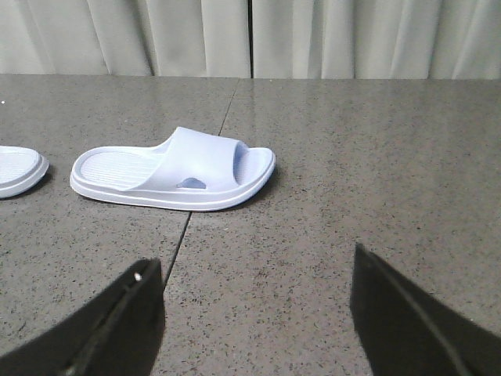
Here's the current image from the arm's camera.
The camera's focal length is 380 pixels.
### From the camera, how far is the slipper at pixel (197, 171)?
roughly 415 mm

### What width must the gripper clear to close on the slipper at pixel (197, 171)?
roughly 94 mm

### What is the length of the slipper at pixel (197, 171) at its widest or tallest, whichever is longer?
roughly 229 mm

